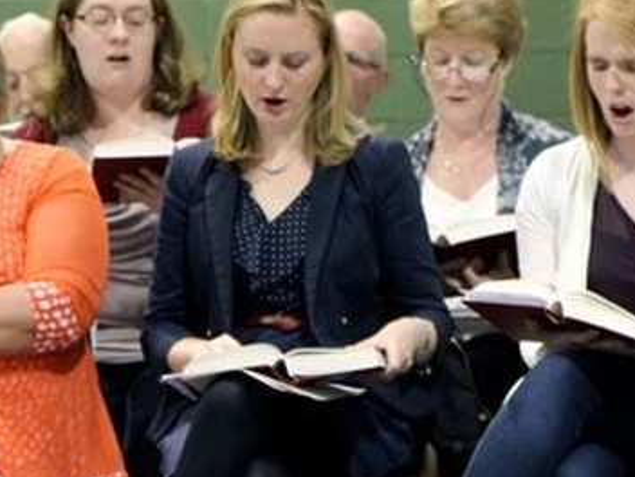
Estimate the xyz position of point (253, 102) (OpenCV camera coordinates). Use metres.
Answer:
(-0.10, -0.22, 7.99)

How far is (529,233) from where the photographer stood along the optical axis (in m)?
7.83

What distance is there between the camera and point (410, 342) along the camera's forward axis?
299 inches

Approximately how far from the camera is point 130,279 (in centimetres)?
869

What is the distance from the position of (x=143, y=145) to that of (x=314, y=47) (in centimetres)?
54

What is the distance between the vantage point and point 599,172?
25.6 feet

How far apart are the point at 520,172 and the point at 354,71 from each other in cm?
158

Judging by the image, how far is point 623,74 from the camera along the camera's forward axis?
24.8ft

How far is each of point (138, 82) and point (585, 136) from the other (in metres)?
1.41

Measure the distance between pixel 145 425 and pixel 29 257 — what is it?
1.84ft

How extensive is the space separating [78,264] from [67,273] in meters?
0.05

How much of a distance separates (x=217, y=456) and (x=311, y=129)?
906mm

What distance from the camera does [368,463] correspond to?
761 cm

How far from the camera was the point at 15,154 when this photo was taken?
26.4ft

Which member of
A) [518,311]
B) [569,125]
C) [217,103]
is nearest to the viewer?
[518,311]

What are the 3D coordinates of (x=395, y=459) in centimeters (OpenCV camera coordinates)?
(12, 35, 767)

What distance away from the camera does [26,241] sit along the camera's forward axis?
790 cm

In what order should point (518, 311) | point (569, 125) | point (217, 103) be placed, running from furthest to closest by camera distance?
point (569, 125) > point (217, 103) > point (518, 311)

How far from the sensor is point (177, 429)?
310 inches

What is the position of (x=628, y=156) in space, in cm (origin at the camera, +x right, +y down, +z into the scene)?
(50, -13, 783)

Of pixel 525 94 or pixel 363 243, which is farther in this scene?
pixel 525 94
